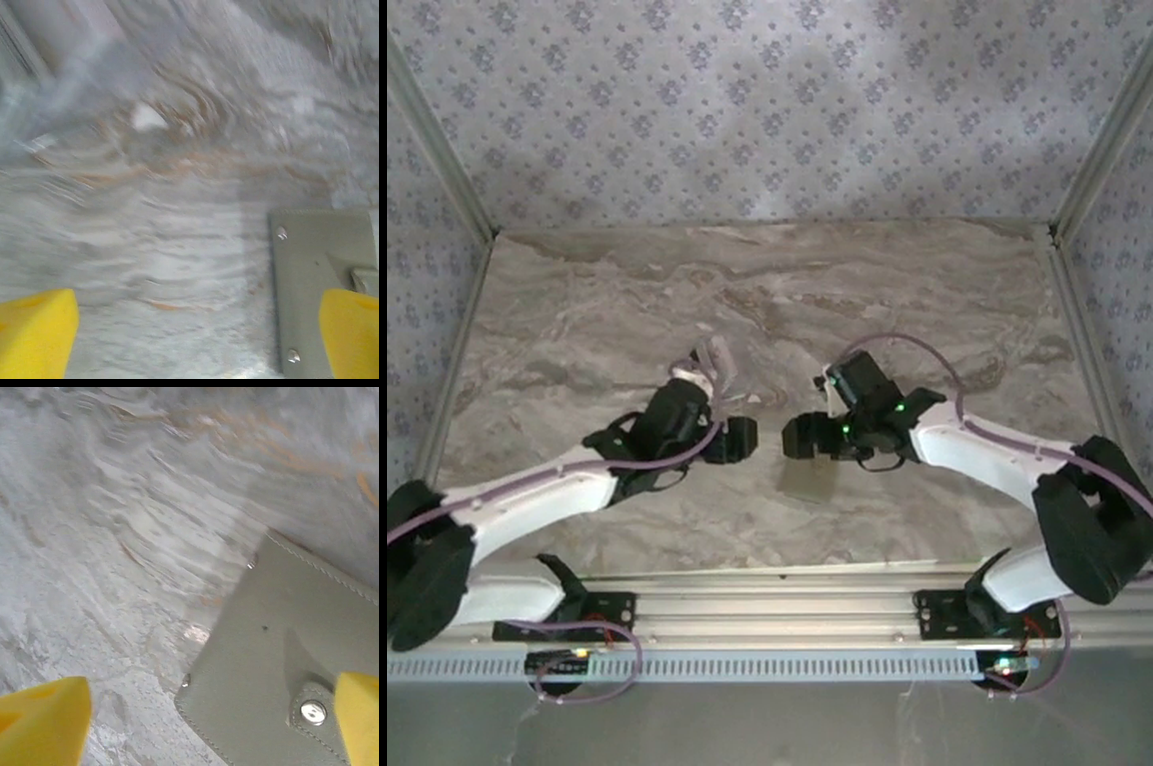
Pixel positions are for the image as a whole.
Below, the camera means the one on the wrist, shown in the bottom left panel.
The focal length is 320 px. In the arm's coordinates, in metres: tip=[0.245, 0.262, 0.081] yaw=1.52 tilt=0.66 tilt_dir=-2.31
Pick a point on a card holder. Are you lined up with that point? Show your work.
Card holder: at (316, 650)
Where the gripper would land if lowered straight down: (273, 645)
Error right in the image ≈ 0.018 m
Error up in the image ≈ 0.001 m
Image right, in the arm's axes = (cos(yaw), sin(yaw)) = (cos(1.52), sin(1.52)) = (0.051, 0.999)
Image up, in the arm's axes = (-sin(yaw), cos(yaw)) = (-0.999, 0.051)
Move = error right × image right + error up × image up = 0.018 × (0.051, 0.999) + 0.001 × (-0.999, 0.051) = (0.000, 0.018) m
Target = tip + move = (0.245, 0.262) + (0.000, 0.018) = (0.245, 0.280) m
Length of the move = √(0.000² + 0.018²) = 0.018 m
Lined up (within 0.02 m)? 0.018 < 0.02, so yes
